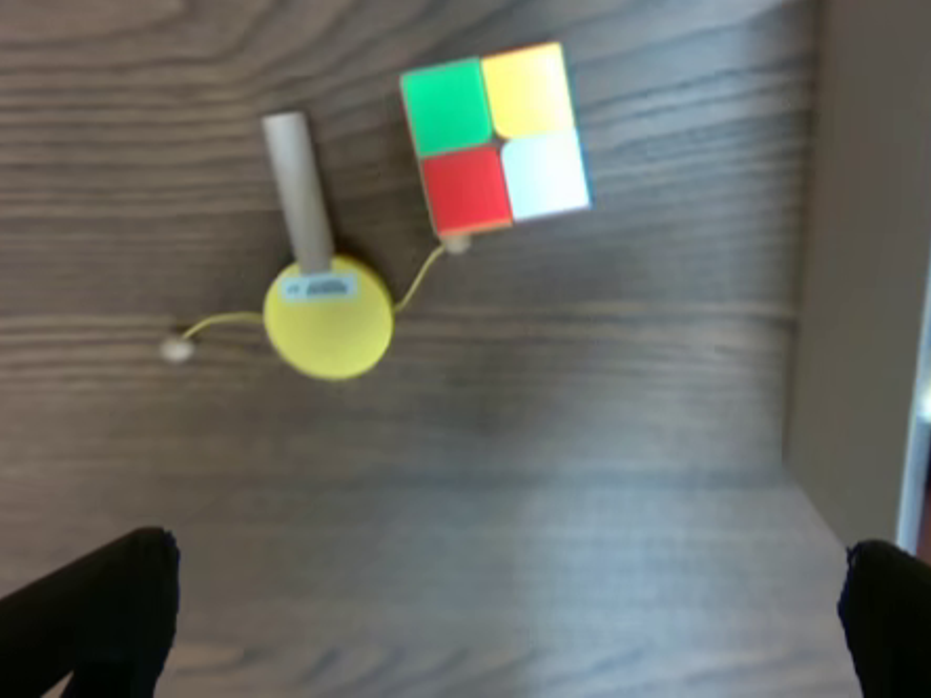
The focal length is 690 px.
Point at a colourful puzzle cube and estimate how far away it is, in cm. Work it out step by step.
Location: (486, 101)
Endpoints: (479, 58), (511, 224)
Apparent size = √((511 - 479)² + (224 - 58)²) = 169 px
True size ≈ 4.9 cm
Distance from the camera = focal length × true size / apparent size = 690 × 4.9 / 169 = 20.0 cm
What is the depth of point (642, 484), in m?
0.289
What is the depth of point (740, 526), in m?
0.292
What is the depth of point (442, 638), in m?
0.313
